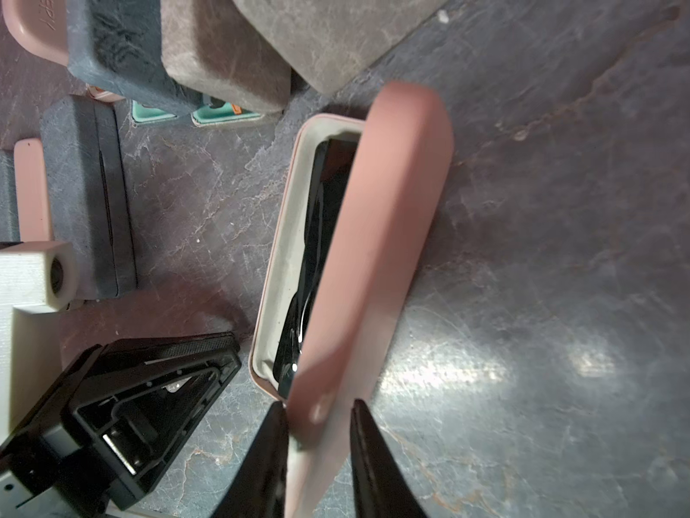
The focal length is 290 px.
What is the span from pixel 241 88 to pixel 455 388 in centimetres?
17.3

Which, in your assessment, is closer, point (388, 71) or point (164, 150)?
point (388, 71)

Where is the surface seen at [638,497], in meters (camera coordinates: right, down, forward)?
(0.123, 0.094, 0.137)

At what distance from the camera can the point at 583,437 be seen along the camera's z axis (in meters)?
0.142

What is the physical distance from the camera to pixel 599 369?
0.137 m

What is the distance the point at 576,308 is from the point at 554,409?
4.5 cm

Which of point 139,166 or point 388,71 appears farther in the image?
point 139,166

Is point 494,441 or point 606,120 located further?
point 494,441

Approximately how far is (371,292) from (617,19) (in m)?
0.142

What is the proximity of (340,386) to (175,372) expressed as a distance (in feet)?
0.404

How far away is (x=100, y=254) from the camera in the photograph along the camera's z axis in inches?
8.98

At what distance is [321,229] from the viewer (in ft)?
0.553

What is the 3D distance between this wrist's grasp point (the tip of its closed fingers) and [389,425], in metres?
0.097

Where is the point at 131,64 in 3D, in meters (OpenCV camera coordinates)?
(-0.111, -0.094, 0.138)

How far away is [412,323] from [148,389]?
0.487ft

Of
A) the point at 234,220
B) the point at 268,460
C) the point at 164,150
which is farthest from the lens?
the point at 164,150

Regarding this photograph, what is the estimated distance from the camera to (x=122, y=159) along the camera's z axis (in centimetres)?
24.7

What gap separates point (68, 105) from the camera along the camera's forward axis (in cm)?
21.4

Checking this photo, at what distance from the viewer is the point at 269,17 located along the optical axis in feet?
0.327

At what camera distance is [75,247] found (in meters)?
0.230

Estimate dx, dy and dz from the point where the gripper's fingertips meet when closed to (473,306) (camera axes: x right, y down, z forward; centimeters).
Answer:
(7.2, -2.7, 5.7)

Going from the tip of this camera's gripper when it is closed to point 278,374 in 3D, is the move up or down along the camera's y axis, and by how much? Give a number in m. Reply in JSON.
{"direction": "down", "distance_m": 0.024}

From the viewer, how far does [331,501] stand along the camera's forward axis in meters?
0.197

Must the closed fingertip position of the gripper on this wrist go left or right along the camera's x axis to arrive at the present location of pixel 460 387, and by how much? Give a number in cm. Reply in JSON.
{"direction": "right", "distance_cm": 6.8}

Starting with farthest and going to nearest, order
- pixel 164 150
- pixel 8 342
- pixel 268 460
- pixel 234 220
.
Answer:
pixel 164 150
pixel 234 220
pixel 8 342
pixel 268 460

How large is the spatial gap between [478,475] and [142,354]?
202 mm

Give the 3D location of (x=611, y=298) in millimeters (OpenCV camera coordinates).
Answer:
(110, 15, 133)
